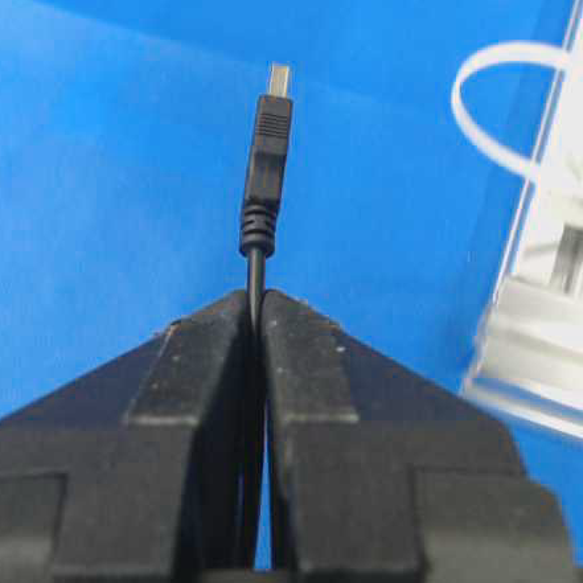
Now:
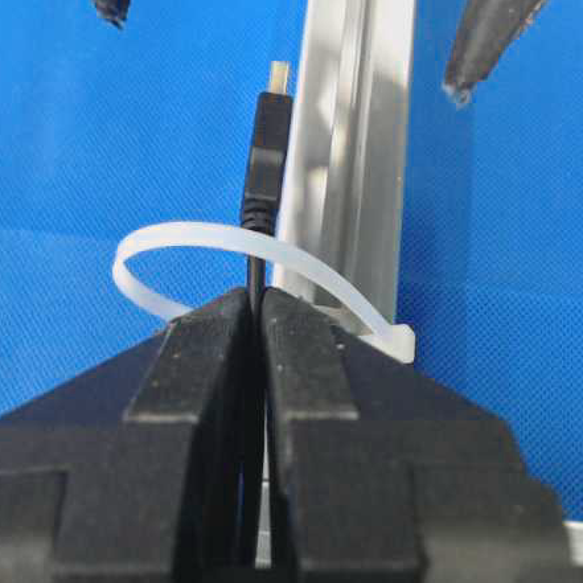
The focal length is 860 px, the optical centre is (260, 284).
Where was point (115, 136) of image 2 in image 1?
[408, 25]
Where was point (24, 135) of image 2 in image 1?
[332, 11]
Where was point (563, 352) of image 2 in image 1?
out of view
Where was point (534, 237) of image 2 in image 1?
out of view
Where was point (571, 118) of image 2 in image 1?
out of view
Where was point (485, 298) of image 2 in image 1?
out of view
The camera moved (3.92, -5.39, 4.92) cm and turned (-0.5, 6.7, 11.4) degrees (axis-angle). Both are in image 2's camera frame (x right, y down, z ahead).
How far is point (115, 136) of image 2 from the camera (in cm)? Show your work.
Match in image 1: (408, 25)
Lens distortion: small
Without the rotation = (408, 25) rotated by (0.5, -6.7, -11.4) degrees = (253, 5)
Disparity in x = 253 - 115 = 138 px
Pixels from centre = 253 - 260 = -7 px
Depth = (focal length · move right - pixels from centre · move ahead) / disparity = (860 · 3.92 - (-7) · 4.92) / 138 = (3371.2 - (-34.44)) / 138 = 3405.64 / 138 = 24.7 cm
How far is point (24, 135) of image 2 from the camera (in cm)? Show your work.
Match in image 1: (332, 11)
Lens distortion: small
Without the rotation = (332, 11) rotated by (0.5, -6.7, -11.4) degrees = (176, 4)
Disparity in x = 176 - 24 = 152 px
Pixels from centre = 176 - 260 = -84 px
Depth = (focal length · move right - pixels from centre · move ahead) / disparity = (860 · 3.92 - (-84) · 4.92) / 152 = (3371.2 - (-413.28)) / 152 = 3784.48 / 152 = 24.9 cm
